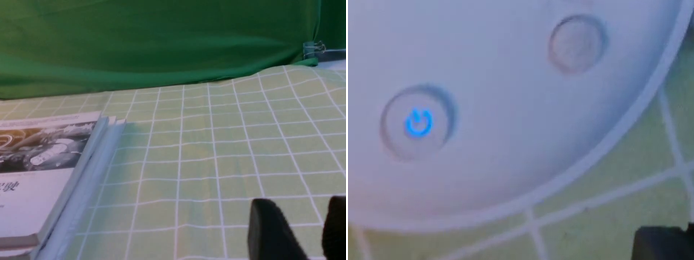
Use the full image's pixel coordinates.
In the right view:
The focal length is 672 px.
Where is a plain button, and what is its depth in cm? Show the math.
Position in the image: (577, 43)
Endpoints: (569, 73), (584, 17)
Span in pixels = sqrt((584 - 569)^2 + (73 - 17)^2) = 58 px
Real span: about 1.5 cm
Depth = focal length * real span / span in pixels = 672 * 1.5 / 58 = 17.4 cm
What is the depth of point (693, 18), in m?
0.20
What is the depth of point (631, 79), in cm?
17.8
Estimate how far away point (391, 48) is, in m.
0.16
